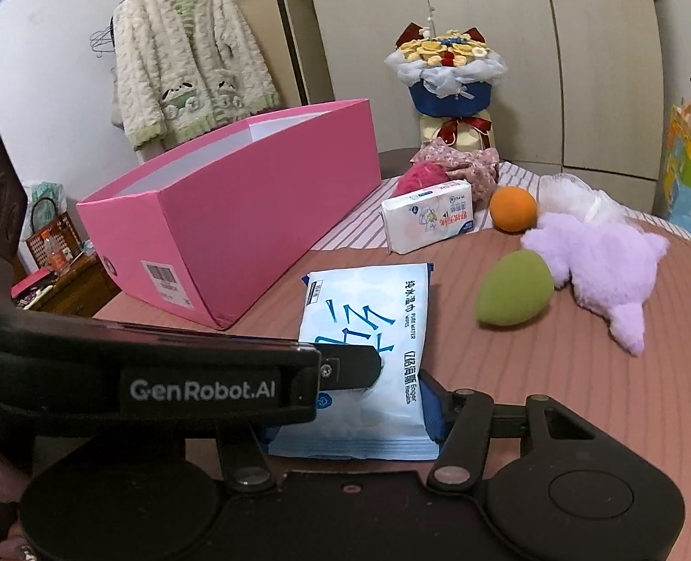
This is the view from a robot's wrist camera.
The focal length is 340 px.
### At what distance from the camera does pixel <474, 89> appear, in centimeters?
62.6 centimeters

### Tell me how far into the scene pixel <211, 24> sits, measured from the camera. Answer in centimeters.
86.1 centimeters

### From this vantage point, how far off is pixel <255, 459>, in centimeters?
6.2 centimeters

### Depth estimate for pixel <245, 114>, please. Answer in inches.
42.1 inches

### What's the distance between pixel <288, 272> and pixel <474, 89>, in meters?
0.636 meters

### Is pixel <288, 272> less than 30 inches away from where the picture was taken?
Yes

